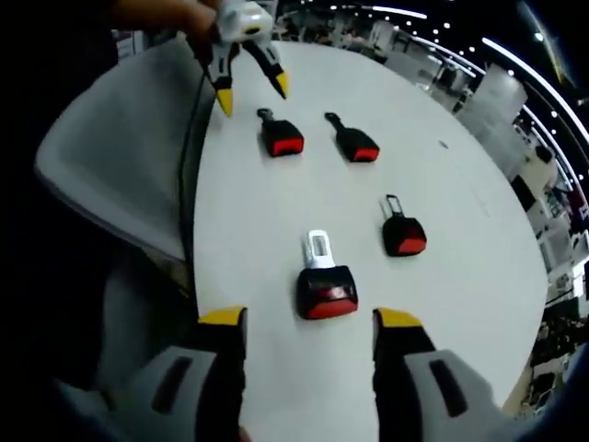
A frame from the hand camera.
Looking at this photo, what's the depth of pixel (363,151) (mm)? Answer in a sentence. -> The distance from the camera to pixel (363,151) is 266 millimetres.
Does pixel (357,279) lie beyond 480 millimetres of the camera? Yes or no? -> No.
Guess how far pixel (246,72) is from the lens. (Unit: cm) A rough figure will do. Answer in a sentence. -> Pixel (246,72) sits 46 centimetres from the camera.
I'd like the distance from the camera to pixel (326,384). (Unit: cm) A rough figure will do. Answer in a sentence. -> In camera coordinates, pixel (326,384) has a depth of 14 centimetres.
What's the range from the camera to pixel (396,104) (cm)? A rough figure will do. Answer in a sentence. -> Looking through the camera, pixel (396,104) is about 50 centimetres away.
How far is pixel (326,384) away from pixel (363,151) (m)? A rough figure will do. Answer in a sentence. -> Measured point to point, pixel (326,384) and pixel (363,151) are 0.30 metres apart.
